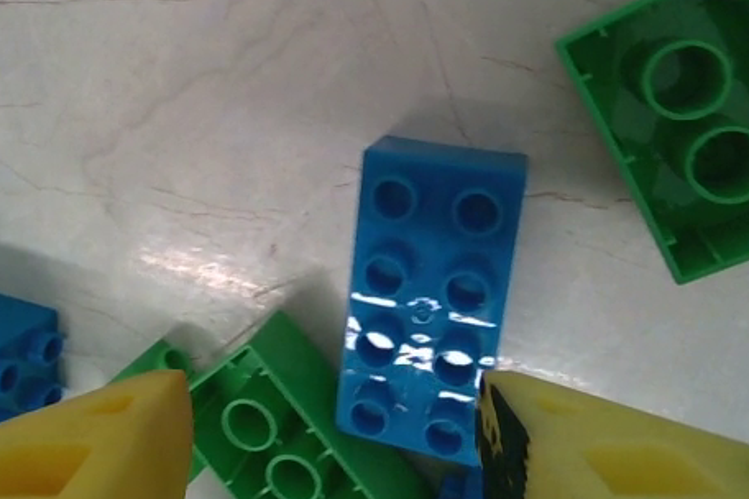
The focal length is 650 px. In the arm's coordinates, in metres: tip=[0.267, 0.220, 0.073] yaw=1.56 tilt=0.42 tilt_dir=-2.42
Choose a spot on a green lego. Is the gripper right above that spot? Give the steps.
Green lego: pixel (693, 77)
Where the gripper would land: (390, 302)
Offset right in the picture ≈ 0.054 m
Offset up in the picture ≈ 0.045 m
Picture right, in the arm's axes = (cos(yaw), sin(yaw)) = (cos(1.56), sin(1.56)) = (0.011, 1.000)
Picture up, in the arm's axes = (-sin(yaw), cos(yaw)) = (-1.000, 0.011)
Move = offset right · picture right + offset up · picture up = 0.054 · (0.011, 1.000) + 0.045 · (-1.000, 0.011) = (-0.044, 0.054) m
Goal = tip + move = (0.267, 0.220) + (-0.044, 0.054) = (0.223, 0.274) m
Distance to move = √((-0.044)² + 0.054²) = 0.070 m
Lined up (within 0.02 m)? 0.070 ≥ 0.02, so no
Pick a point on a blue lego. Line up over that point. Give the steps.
Blue lego: pixel (437, 220)
Where the gripper would land: (390, 302)
Offset right in the picture ≈ 0.010 m
Offset up in the picture ≈ 0.018 m
Picture right, in the arm's axes = (cos(yaw), sin(yaw)) = (cos(1.56), sin(1.56)) = (0.011, 1.000)
Picture up, in the arm's axes = (-sin(yaw), cos(yaw)) = (-1.000, 0.011)
Move = offset right · picture right + offset up · picture up = 0.010 · (0.011, 1.000) + 0.018 · (-1.000, 0.011) = (-0.018, 0.010) m
Goal = tip + move = (0.267, 0.220) + (-0.018, 0.010) = (0.249, 0.230) m
Distance to move = √((-0.018)² + 0.010²) = 0.021 m
Lined up to begin with (within 0.02 m)? 0.021 ≥ 0.02, so no
